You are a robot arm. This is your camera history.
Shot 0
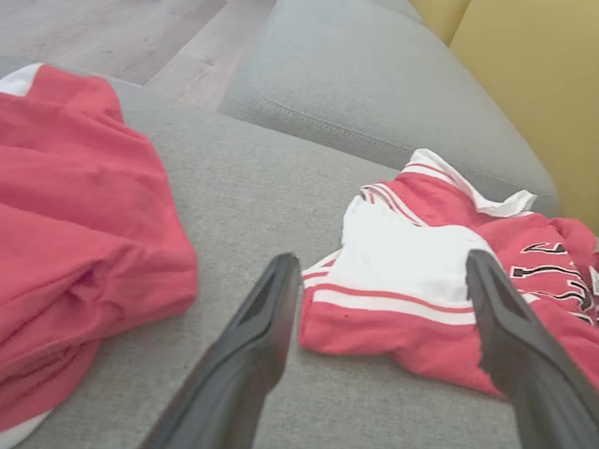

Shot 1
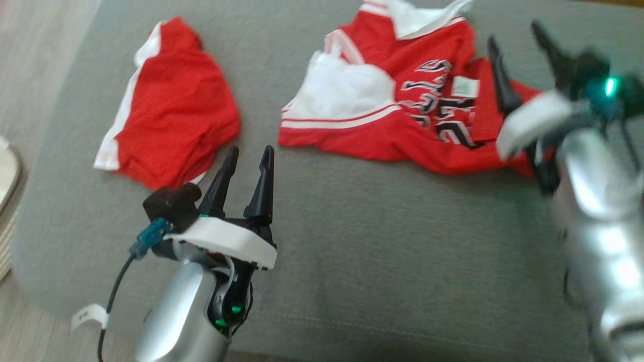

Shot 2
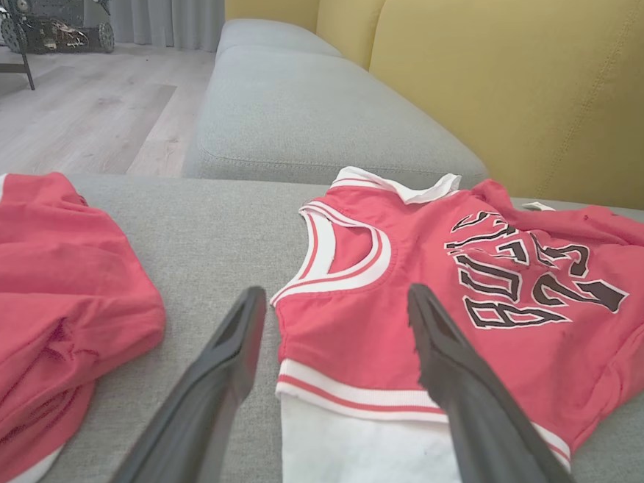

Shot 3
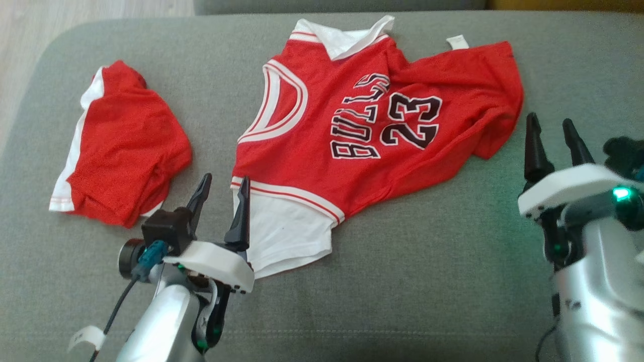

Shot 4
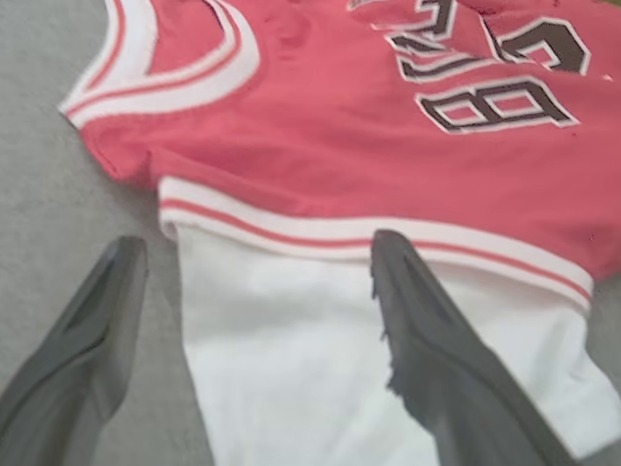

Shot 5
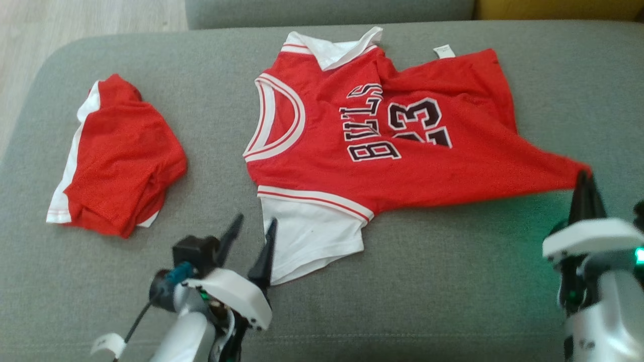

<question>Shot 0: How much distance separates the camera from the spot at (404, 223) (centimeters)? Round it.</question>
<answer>31</answer>
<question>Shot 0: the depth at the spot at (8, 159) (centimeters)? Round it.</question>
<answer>20</answer>
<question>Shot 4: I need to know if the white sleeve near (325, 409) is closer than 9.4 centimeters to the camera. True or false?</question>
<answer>false</answer>
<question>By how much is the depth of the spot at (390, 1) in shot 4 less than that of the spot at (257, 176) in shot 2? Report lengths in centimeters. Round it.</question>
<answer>27</answer>
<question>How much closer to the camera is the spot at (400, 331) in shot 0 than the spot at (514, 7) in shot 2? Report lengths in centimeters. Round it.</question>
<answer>50</answer>
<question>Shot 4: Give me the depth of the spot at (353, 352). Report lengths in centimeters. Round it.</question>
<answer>17</answer>
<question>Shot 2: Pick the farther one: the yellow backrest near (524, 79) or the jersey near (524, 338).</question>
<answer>yellow backrest</answer>
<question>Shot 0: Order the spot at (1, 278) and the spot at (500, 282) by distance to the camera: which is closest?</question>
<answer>spot at (500, 282)</answer>
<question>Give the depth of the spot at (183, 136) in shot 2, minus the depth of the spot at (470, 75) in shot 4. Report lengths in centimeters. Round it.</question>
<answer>124</answer>
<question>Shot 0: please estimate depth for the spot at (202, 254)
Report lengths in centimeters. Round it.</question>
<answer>25</answer>
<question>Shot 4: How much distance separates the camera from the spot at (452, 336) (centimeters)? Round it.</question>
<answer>8</answer>
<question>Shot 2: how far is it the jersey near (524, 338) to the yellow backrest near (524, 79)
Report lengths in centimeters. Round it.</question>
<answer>62</answer>
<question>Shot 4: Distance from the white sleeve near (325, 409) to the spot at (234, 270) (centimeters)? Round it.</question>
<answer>5</answer>
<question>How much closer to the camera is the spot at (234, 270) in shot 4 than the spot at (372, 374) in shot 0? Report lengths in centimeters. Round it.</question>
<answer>4</answer>
